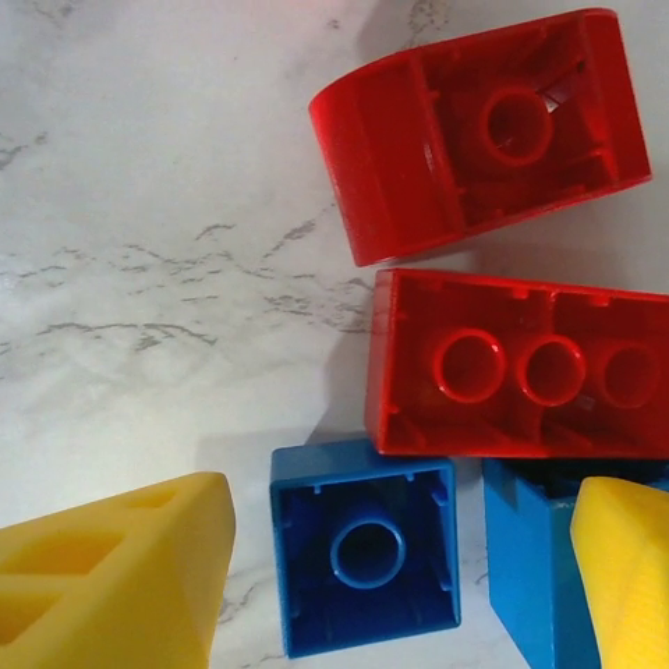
Rotate the picture so its left edge becomes the top. Is the red cube at (499, 368) now above or below the blue lego at (363, 519)? Below
Which of the red cube at (499, 368) or the blue lego at (363, 519) would a right-to-left scan of the image pass over second? The blue lego
